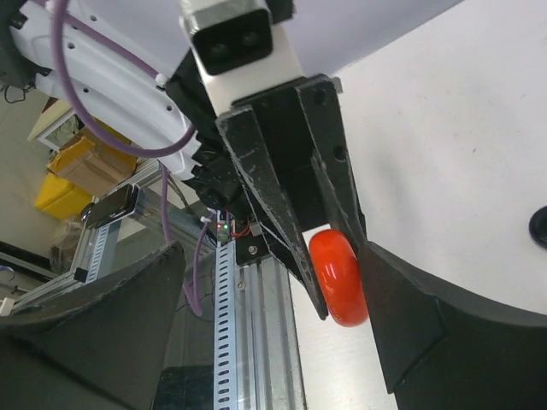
**Question:** How far back from the lens is pixel 310,107?
1: 18.3 cm
2: 8.8 cm
3: 12.7 cm
4: 26.5 cm
**Answer:** 1

**Question:** From where the camera sits, does pixel 311,360 lie nearer than pixel 438,46?
1: Yes
2: No
**Answer:** 1

**Question:** For my depth test, please say which of pixel 231,131 and pixel 418,31 is the farther object.
1: pixel 231,131
2: pixel 418,31
**Answer:** 2

**Question:** How far is pixel 83,389 from me, looking through this camera?
1: 7.2 cm
2: 1.9 cm
3: 4.6 cm
4: 2.9 cm
**Answer:** 1

**Question:** is pixel 355,73 closer than 100 cm to the camera
1: Yes
2: No
**Answer:** 1

